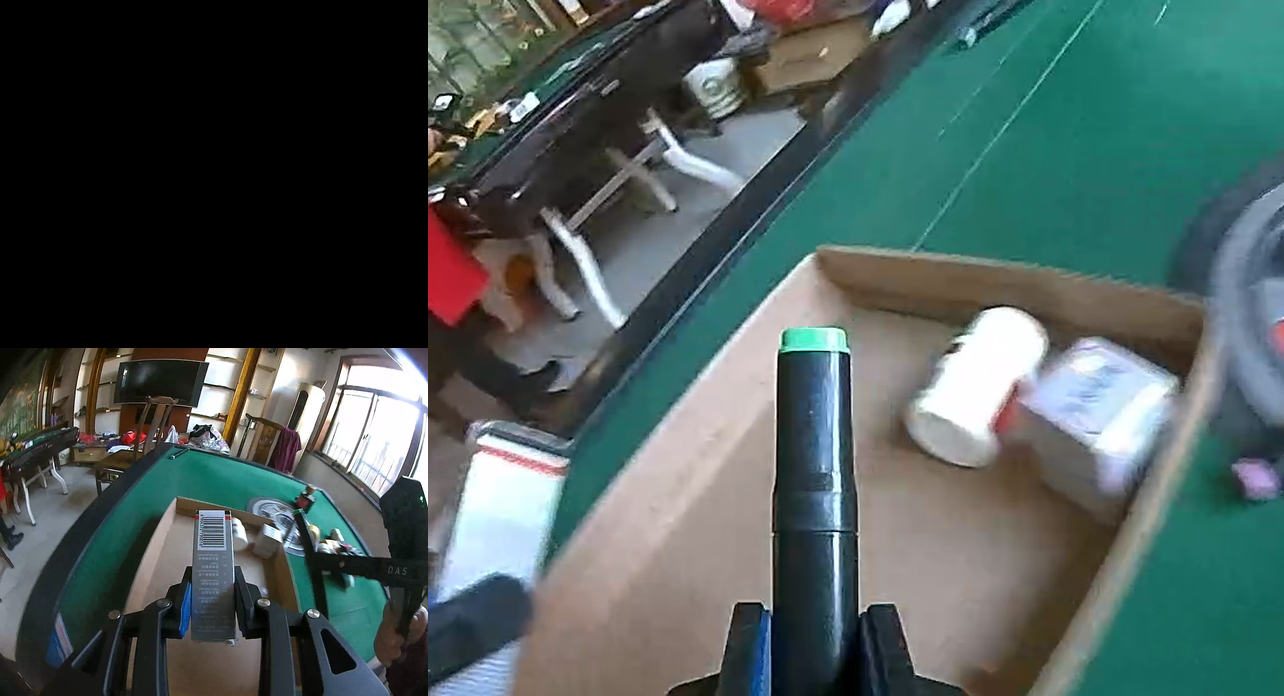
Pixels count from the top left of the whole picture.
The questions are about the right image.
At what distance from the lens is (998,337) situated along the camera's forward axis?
271 millimetres

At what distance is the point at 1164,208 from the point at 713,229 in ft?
1.077

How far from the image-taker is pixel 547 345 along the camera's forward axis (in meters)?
2.348

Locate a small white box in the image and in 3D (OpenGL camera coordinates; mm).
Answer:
[1099,412], at (76, -18, -210)

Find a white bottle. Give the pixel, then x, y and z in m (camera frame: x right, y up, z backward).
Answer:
(979,389), at (0.046, -0.015, -0.261)

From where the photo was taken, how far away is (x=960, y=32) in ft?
1.974

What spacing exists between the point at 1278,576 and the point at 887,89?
1.602 feet

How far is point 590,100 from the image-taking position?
61.97 inches

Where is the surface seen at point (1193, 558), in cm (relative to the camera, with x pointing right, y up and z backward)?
(11.5, -6.7, -21.2)

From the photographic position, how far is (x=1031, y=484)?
25.4 cm

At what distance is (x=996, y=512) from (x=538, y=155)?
1568mm

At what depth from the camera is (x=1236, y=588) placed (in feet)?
0.648

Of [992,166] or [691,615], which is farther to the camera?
[992,166]

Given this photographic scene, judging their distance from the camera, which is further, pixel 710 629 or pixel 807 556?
pixel 710 629

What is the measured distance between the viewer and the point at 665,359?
443 millimetres

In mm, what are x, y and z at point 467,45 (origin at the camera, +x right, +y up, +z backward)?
(-1665, 1401, -2602)

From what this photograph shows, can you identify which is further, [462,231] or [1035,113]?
[462,231]

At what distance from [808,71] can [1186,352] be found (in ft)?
8.606

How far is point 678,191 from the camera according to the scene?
268.5cm
